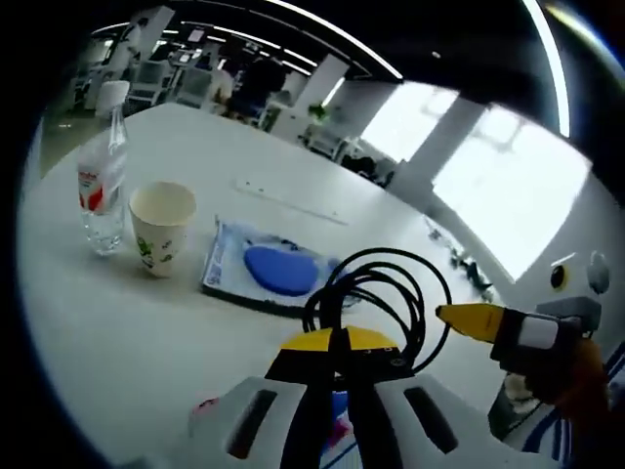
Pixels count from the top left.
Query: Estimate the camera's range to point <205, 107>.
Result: About 157.7 cm.
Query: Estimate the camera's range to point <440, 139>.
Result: About 251.8 cm.
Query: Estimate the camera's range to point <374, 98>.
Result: About 396.2 cm.
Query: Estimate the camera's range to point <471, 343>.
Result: About 42.1 cm.
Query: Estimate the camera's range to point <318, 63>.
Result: About 391.3 cm.
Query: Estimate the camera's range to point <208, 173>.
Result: About 35.2 cm.
